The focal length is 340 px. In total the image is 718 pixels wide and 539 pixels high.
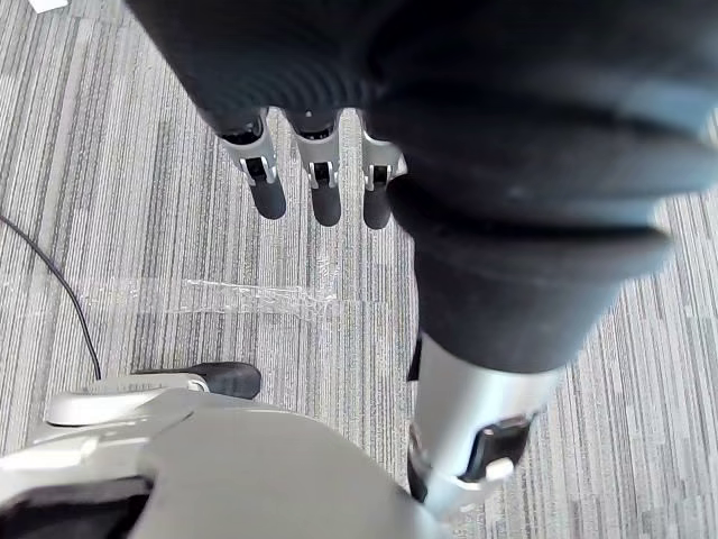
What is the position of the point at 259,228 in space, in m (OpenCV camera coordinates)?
(-0.190, -0.089, 0.590)

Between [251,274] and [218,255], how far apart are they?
2.40 inches

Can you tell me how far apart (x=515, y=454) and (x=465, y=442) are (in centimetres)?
1.8

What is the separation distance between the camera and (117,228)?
523mm

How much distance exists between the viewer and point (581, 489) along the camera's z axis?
743 millimetres

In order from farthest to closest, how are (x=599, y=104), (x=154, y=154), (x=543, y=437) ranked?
1. (x=543, y=437)
2. (x=154, y=154)
3. (x=599, y=104)

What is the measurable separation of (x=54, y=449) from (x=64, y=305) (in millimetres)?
525

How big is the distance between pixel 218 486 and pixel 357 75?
0.092 m

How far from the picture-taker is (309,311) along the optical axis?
1.953 feet

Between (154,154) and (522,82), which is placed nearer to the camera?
(522,82)

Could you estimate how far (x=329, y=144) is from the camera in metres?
0.139

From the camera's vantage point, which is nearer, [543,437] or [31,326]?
[31,326]

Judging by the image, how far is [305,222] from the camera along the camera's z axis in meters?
0.620

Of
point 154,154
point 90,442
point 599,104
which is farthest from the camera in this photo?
point 154,154

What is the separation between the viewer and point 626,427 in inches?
32.64

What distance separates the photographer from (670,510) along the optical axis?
33.28 inches

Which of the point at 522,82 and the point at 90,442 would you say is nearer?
the point at 522,82

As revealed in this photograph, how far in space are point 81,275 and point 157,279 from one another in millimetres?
98

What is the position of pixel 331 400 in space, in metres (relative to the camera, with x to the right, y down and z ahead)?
(-0.066, 0.206, 0.586)

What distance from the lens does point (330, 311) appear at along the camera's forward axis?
60.8 cm

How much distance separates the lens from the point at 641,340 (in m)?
0.905

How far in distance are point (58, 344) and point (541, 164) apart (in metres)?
0.641

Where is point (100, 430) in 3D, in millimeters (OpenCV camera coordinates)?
(-78, 44, 100)
